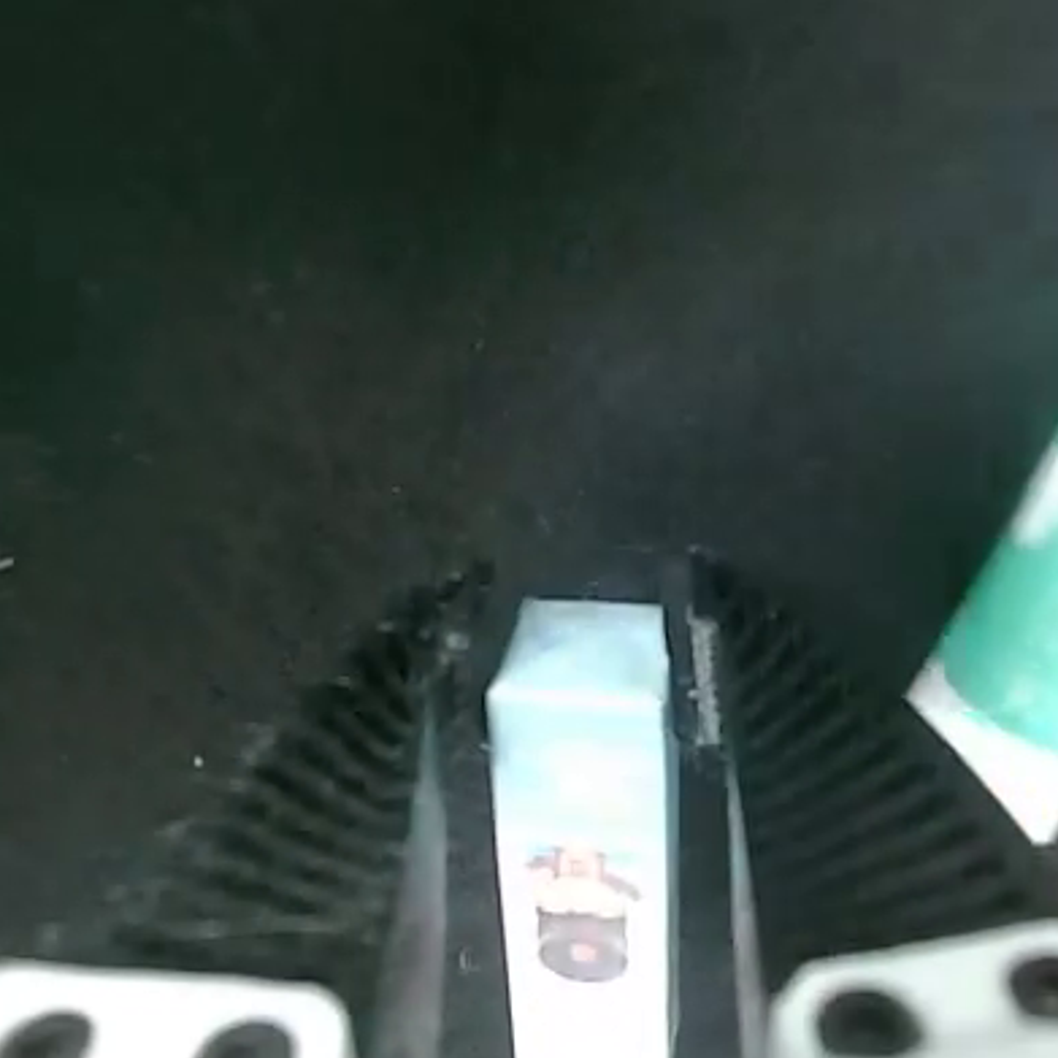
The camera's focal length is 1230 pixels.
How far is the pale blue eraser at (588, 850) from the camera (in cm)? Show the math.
Real span ≈ 1.6 cm
Edges: (499, 856), (672, 846)
Span in pixels = √((672 - 499)² + (856 - 846)²) = 173 px
Depth = focal length × real span / span in pixels = 1230 × 1.6 / 173 = 11.4 cm
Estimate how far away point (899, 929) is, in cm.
8.3
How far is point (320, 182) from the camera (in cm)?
12.4
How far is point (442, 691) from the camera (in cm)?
11.0
